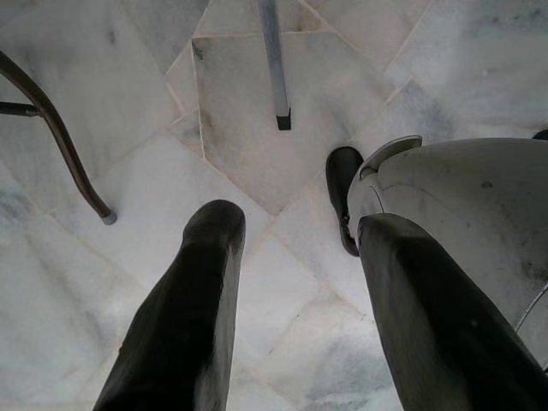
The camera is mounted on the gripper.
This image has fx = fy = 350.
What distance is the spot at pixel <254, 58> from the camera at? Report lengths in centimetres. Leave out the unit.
58.9
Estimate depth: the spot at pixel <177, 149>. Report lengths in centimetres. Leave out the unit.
63.0
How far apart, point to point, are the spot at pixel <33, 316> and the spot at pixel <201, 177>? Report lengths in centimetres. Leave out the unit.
44.9
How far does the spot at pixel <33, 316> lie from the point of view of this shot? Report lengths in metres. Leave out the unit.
0.694
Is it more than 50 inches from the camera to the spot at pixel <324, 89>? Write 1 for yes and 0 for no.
0
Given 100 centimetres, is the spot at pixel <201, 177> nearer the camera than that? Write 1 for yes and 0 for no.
1
